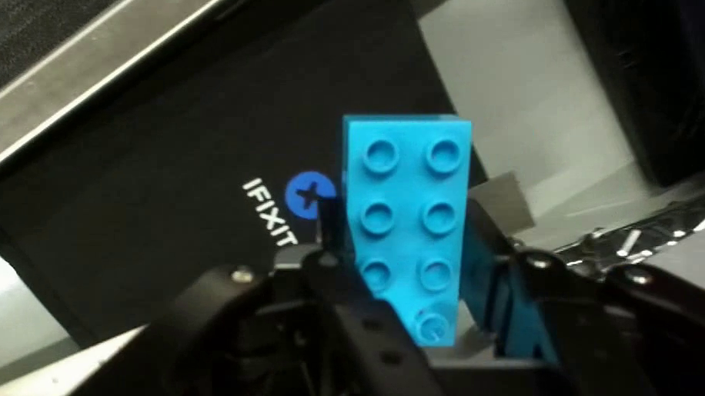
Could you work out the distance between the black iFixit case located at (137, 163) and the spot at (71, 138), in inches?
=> approximately 1.2 in
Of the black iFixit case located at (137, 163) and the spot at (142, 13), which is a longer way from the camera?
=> the black iFixit case located at (137, 163)
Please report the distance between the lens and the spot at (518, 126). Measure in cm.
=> approximately 28.4 cm
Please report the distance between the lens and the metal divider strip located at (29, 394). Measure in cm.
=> approximately 26.7 cm
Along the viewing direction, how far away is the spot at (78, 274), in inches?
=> approximately 10.1 in
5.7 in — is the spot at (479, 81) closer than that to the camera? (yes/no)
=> no
